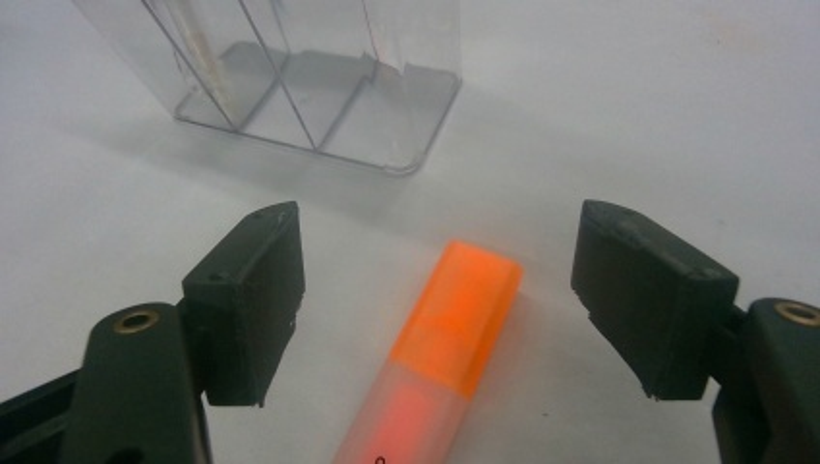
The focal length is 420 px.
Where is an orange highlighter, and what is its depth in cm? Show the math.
Location: (403, 430)
Opposite edges: (393, 346), (475, 389)
Span in pixels = sqrt((475 - 393)**2 + (389 - 346)**2) = 93 px
Actual span ~ 2.4 cm
Depth = focal length * actual span / span in pixels = 420 * 2.4 / 93 = 10.8 cm
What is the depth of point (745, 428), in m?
0.062
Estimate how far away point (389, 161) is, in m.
0.163
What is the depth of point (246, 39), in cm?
12.8
